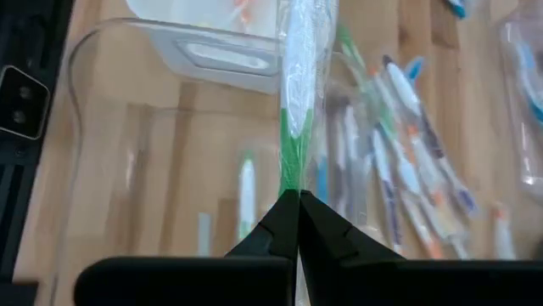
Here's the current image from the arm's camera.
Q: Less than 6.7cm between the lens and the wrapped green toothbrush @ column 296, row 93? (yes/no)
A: no
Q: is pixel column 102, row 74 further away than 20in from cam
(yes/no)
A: no
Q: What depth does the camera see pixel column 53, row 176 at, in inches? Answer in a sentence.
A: The estimated depth of pixel column 53, row 176 from the camera is 8.3in.
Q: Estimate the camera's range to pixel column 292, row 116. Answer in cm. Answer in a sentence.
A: The camera is separated from pixel column 292, row 116 by 11.7cm.
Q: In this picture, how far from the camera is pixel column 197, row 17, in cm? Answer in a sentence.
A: The distance from the camera to pixel column 197, row 17 is 24.8cm.
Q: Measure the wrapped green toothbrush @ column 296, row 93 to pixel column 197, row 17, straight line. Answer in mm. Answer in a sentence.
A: A straight line from the wrapped green toothbrush @ column 296, row 93 to pixel column 197, row 17 would be 179mm long.
